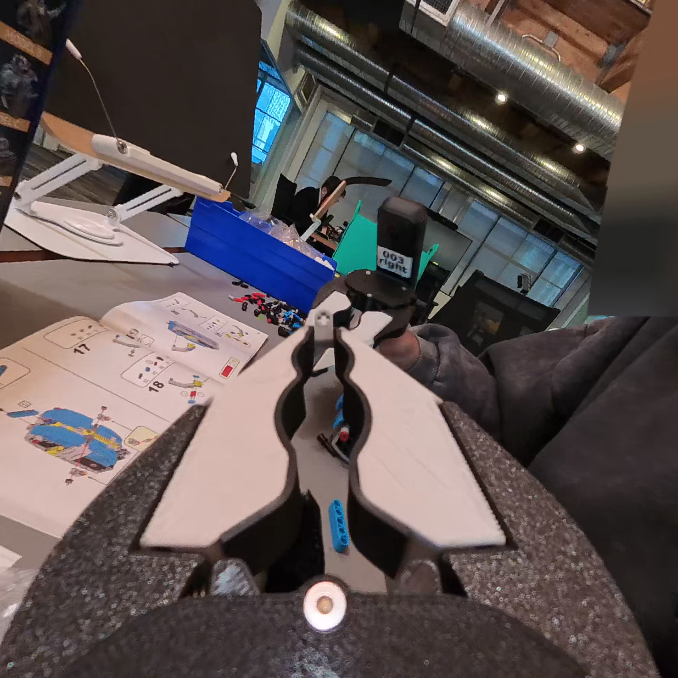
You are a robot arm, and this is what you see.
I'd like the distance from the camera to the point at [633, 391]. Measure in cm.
34.0 centimetres
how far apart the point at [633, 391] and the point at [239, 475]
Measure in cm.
39.2 centimetres
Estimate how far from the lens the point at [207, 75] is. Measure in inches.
20.8 inches
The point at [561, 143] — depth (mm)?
5013 millimetres
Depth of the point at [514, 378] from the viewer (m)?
0.468 metres
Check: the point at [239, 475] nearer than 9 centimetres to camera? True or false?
true
